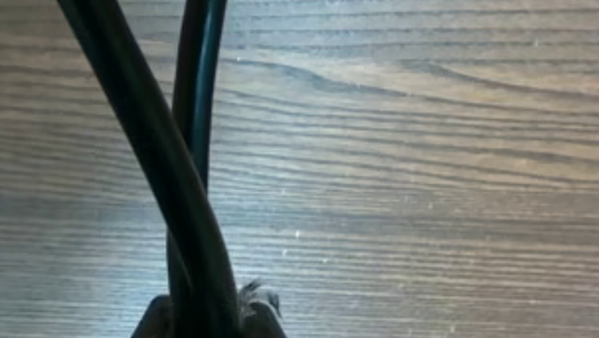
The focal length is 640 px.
Is the distance from the camera to the point at (435, 12) greater than the distance to the point at (574, 275)? Answer: No.
Next: the point at (427, 259) or the point at (311, 52), which is closer to the camera? Answer: The point at (311, 52).
Give me the depth of the point at (568, 36). Answer: Approximately 302mm.
What's the range from the camera to the point at (346, 111)? Answer: Approximately 292mm.
How far is the point at (346, 111) away from the point at (427, 259)? Answer: Approximately 87mm.
Guess how far the point at (457, 22) is from the lens. Answer: Approximately 289mm.
